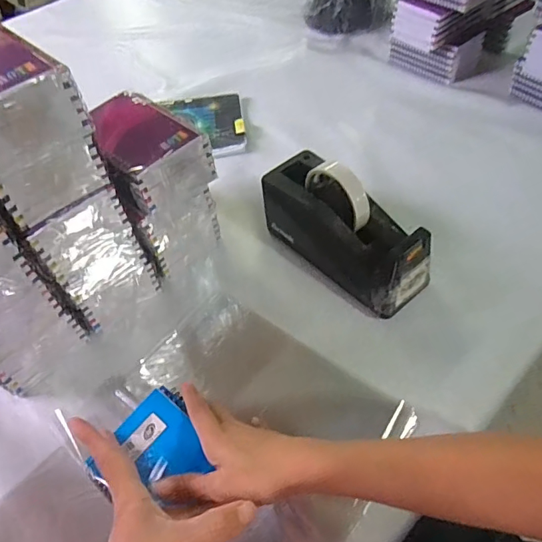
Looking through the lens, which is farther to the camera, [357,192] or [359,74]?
[359,74]

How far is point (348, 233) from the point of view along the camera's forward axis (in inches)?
19.43

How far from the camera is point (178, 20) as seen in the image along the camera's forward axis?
108.6cm

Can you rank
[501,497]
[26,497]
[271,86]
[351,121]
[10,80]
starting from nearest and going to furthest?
[501,497]
[10,80]
[26,497]
[351,121]
[271,86]

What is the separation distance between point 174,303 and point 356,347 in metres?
0.218

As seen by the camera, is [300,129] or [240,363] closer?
[240,363]

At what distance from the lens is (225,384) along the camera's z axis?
48.4cm

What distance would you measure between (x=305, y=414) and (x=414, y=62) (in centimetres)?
63.2

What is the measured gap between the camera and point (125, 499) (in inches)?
12.48

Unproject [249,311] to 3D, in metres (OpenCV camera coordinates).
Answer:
(-0.025, 0.047, 0.535)

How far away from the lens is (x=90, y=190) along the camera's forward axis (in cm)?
42.5

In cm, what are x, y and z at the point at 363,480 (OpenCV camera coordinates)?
(6.2, 14.1, 31.5)

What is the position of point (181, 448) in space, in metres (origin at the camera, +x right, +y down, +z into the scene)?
(-0.072, 0.143, 0.377)

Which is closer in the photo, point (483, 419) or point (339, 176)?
point (483, 419)

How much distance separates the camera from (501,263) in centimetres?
58.1

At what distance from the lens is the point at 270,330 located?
20.41 inches

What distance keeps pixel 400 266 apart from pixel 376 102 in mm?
415

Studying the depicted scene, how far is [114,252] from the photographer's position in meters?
0.484

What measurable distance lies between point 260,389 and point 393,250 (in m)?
0.195

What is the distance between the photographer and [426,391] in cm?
46.3

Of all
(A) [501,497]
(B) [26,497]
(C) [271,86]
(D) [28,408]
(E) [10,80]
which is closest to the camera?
(A) [501,497]

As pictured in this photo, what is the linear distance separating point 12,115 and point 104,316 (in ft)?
0.854

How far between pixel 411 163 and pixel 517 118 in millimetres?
189
